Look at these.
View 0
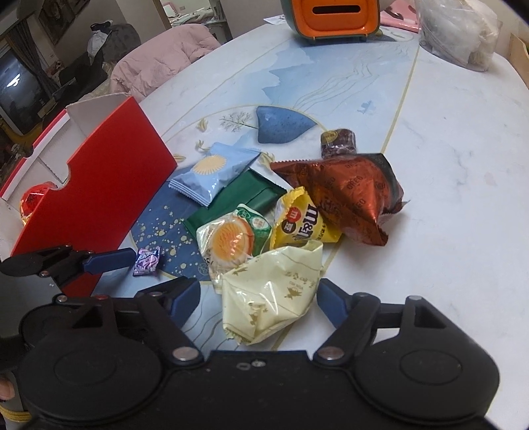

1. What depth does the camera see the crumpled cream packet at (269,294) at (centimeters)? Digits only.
12.9
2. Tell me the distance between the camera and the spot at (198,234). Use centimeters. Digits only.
19.2
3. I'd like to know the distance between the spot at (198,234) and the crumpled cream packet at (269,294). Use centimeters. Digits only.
8.8
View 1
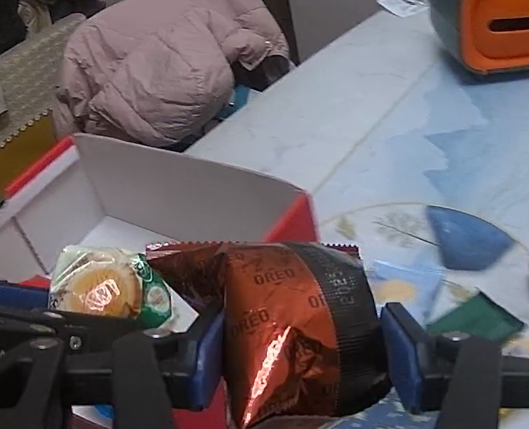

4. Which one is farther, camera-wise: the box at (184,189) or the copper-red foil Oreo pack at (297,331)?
box
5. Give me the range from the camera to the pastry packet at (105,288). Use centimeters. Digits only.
22.0
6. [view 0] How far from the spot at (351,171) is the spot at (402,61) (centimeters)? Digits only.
37.8
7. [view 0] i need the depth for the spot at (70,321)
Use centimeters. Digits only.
6.1
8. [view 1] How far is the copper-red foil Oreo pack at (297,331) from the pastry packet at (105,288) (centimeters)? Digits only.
12.5
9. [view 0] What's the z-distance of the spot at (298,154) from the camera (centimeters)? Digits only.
24.9
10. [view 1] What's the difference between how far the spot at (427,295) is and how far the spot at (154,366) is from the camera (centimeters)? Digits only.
30.9
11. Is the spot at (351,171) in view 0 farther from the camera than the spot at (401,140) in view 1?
no
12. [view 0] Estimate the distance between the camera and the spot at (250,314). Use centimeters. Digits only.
11.9
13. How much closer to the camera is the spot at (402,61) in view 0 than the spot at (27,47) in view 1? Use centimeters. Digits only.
141.4
